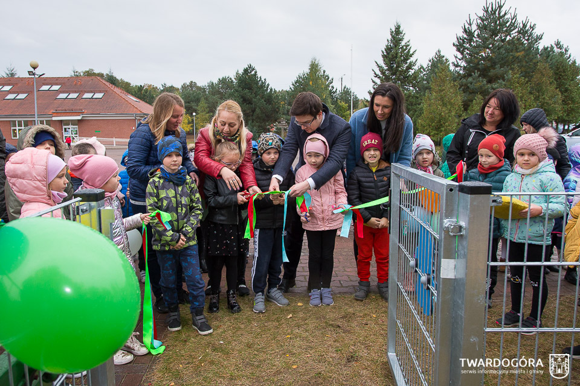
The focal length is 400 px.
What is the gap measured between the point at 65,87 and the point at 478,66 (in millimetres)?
51765

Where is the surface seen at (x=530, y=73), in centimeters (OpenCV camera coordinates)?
(2051, -1024, 3447)

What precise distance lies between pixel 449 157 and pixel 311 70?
1962 inches

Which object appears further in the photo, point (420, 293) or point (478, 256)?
point (420, 293)

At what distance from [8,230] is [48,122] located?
193ft

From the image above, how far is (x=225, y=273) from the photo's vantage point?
16.9ft

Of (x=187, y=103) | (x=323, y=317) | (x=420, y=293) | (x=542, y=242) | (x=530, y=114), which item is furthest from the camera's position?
(x=187, y=103)

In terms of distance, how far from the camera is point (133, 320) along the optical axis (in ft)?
3.92

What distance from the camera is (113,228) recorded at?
3.25 meters

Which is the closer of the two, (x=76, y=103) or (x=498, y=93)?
(x=498, y=93)

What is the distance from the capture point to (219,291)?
4.17 m

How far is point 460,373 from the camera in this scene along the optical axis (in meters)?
1.68

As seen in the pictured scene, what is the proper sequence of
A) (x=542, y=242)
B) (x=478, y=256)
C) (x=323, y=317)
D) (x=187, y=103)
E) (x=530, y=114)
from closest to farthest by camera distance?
(x=478, y=256), (x=542, y=242), (x=323, y=317), (x=530, y=114), (x=187, y=103)

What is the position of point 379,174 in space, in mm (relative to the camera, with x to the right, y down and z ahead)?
(925, -190, 4160)

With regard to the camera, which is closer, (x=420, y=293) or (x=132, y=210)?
(x=420, y=293)

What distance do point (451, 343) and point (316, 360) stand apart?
1.61 metres

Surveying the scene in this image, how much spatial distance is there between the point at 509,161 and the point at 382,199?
5.13ft

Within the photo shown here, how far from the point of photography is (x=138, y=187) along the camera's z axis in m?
3.97

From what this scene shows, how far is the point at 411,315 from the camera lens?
7.96ft

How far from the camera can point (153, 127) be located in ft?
12.8

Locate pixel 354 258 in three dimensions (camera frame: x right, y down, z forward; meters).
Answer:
(0.95, 0.97, 5.95)

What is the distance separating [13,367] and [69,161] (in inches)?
103

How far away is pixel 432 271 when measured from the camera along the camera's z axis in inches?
76.8
